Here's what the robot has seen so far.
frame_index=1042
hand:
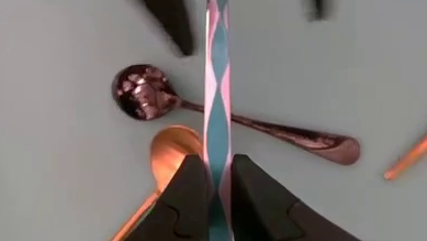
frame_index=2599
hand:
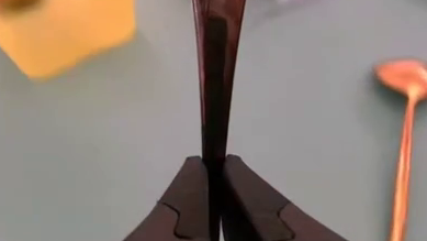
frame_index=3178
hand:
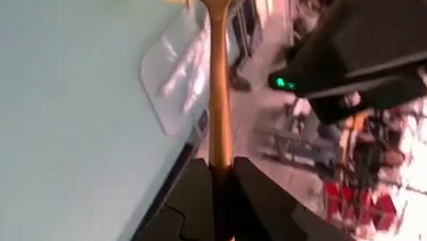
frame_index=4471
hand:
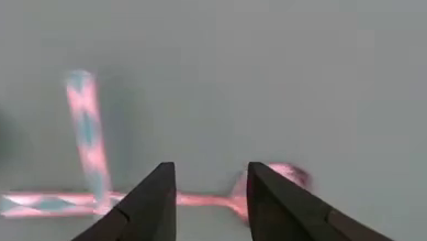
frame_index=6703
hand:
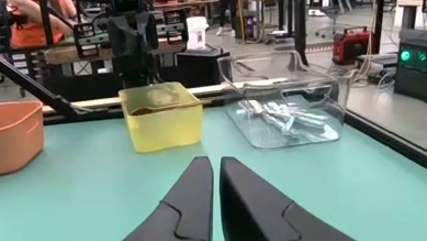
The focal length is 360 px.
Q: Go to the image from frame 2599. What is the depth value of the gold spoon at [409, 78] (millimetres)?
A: 273
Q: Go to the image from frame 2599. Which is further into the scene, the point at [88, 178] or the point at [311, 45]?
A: point at [311, 45]
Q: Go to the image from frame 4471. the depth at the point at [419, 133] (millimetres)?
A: 220
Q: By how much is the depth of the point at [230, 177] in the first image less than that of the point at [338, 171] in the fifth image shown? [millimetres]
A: 400
